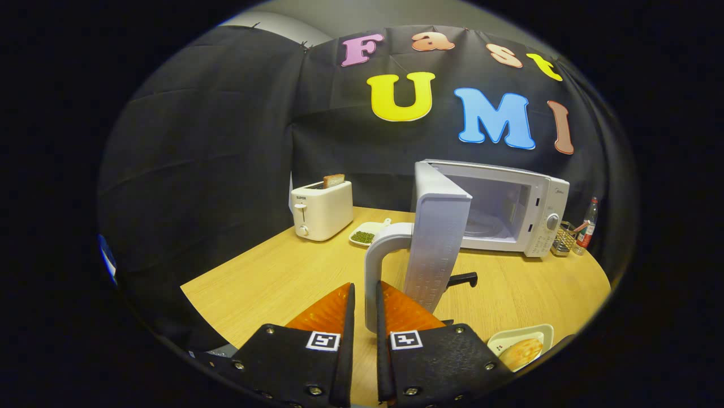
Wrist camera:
Prompt: Distance from the spot at (264, 186) to the spot at (336, 129)? Give it in centimetres. Round it.
Response: 46 cm

Prompt: checking depth order, the spot at (409, 92) or the spot at (336, 129) nearer the camera?
Response: The spot at (409, 92)

Prompt: I'd like to know the distance between the spot at (409, 92) and the spot at (322, 160). Give it in centimetres. Round it.
Response: 55 cm

